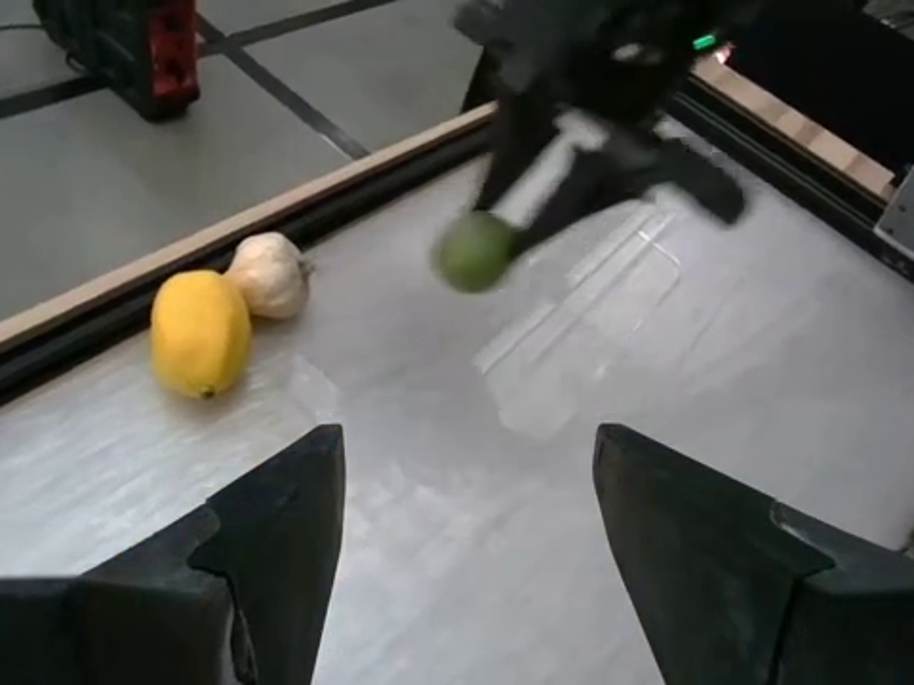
To bring the tool in line with the green fruit at (x=473, y=255), nudge it right.
Relative to the camera, the green fruit at (x=473, y=255) sits at a depth of 12.2 inches.
The axial distance from the jaws to the yellow fruit at (x=202, y=320) is 7.2 inches.
To center on the yellow fruit at (x=202, y=320), the arm must translate left.
